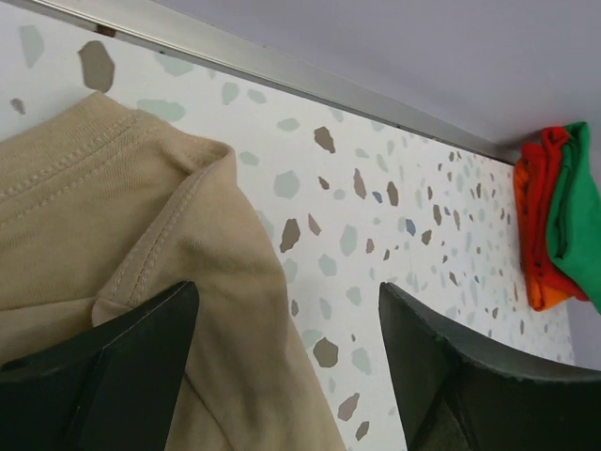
Q1. Which is farther from the spot the photo was taken from, the surface at column 220, row 41 or the surface at column 229, row 325? Answer in a sentence.
A1. Between the surface at column 220, row 41 and the surface at column 229, row 325, the one lying at greater depth is the surface at column 220, row 41.

Q2. Which is farther from the spot the photo was taken from, the surface at column 307, row 349 or the surface at column 79, row 287? Answer in a sentence.
A2. Between the surface at column 307, row 349 and the surface at column 79, row 287, the one lying at greater depth is the surface at column 307, row 349.

Q3. Which is farther from the spot the photo was taken from, the surface at column 508, row 311 or the surface at column 517, row 98? Answer in a sentence.
A3. Between the surface at column 508, row 311 and the surface at column 517, row 98, the one lying at greater depth is the surface at column 508, row 311.

